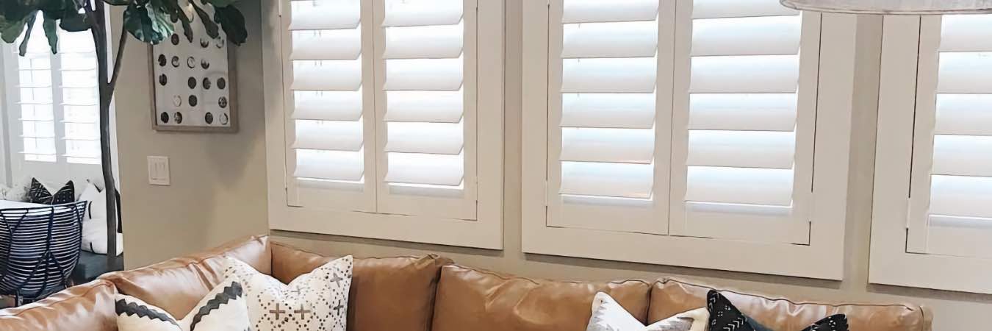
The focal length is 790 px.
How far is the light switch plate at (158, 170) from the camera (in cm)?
278.1
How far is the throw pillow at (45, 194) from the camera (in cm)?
488.3
